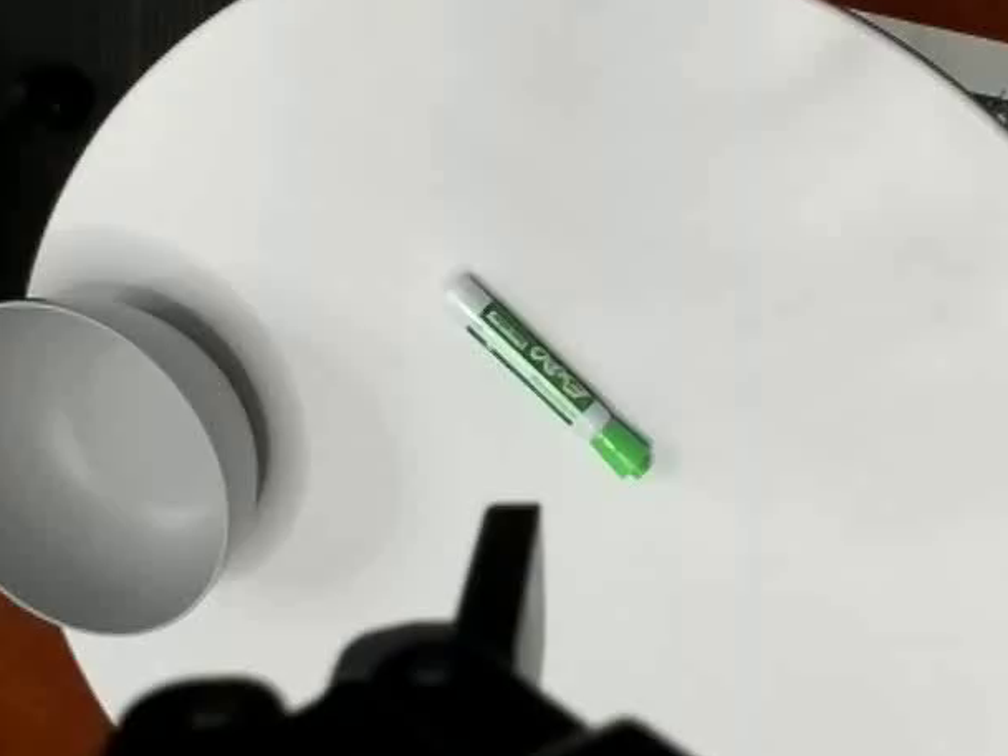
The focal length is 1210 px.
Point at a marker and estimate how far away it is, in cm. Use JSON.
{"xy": [552, 376], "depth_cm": 54.5}
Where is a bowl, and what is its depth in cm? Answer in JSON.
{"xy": [85, 467], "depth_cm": 65.2}
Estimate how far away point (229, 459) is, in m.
0.578
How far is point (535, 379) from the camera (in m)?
0.545
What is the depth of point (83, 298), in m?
0.613
